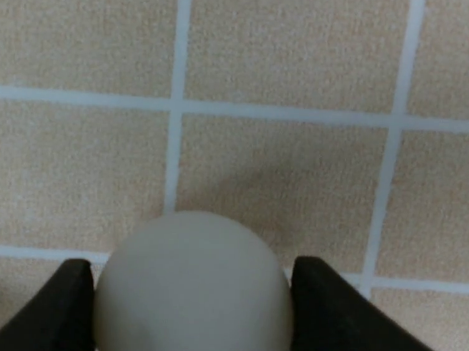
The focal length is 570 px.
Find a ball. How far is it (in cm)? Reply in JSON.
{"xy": [193, 307], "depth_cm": 9.6}
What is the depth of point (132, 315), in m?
0.10
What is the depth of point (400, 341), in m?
0.08
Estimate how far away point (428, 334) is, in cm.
13.8
